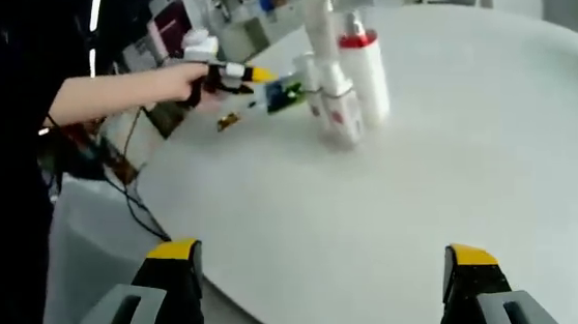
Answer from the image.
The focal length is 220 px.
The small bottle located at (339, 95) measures 38 mm across.
